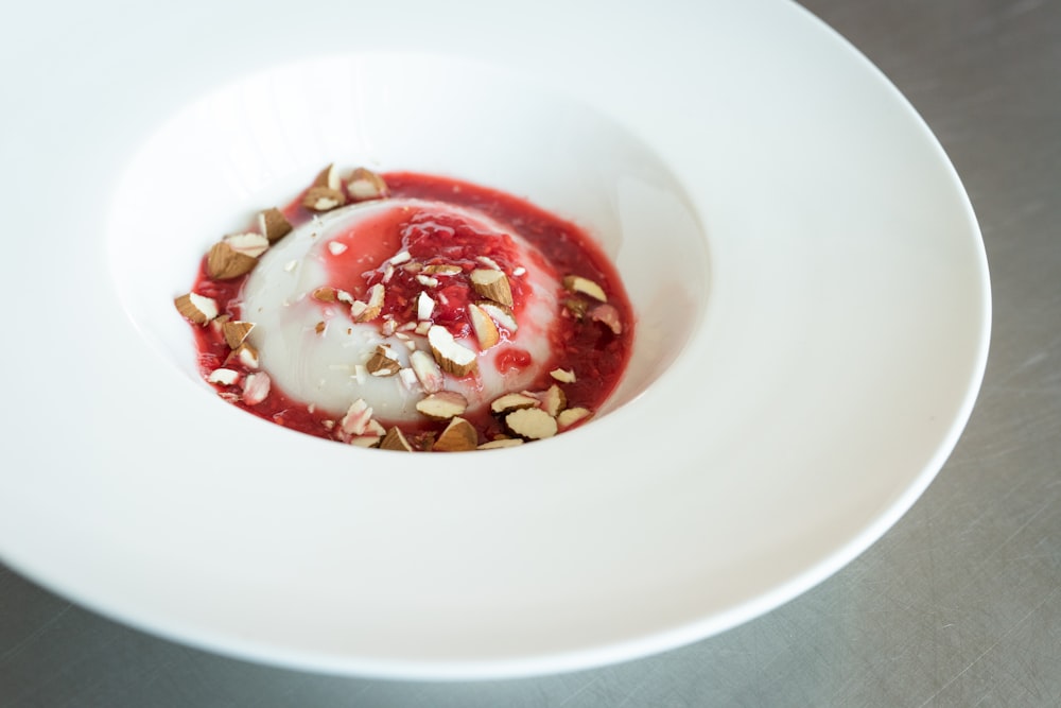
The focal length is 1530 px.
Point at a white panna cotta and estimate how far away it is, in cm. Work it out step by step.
Location: (397, 307)
Edges: (241, 313), (556, 300)
Span in pixels = √((556 − 241)² + (313 − 300)²) = 315 px
True span ≈ 7.1 cm
Distance from the camera = focal length × true span ÷ span in pixels = 1530 × 7.1 ÷ 315 = 34.5 cm
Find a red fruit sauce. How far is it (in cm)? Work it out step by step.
Location: (450, 312)
Edges: (195, 328), (622, 287)
Span in pixels = √((622 − 195)² + (328 − 287)²) = 429 px
True span ≈ 9.9 cm
Distance from the camera = focal length × true span ÷ span in pixels = 1530 × 9.9 ÷ 429 = 35.3 cm
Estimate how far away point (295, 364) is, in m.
0.341
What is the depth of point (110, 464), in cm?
27.9
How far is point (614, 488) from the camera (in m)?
0.285
